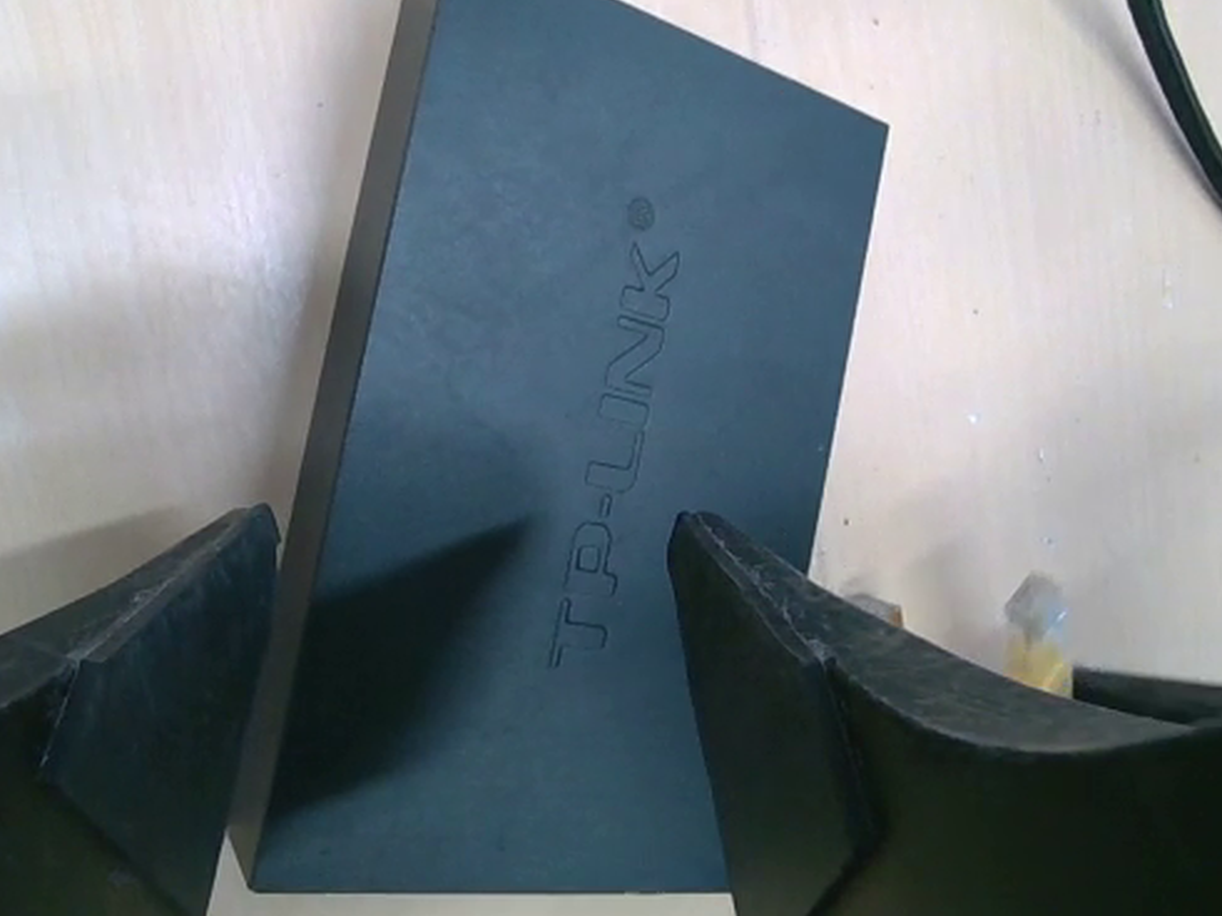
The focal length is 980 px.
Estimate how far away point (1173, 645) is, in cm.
28.3
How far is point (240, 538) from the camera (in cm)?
13.1
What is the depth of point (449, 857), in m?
0.16
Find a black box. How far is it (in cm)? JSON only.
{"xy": [608, 257], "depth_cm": 16.8}
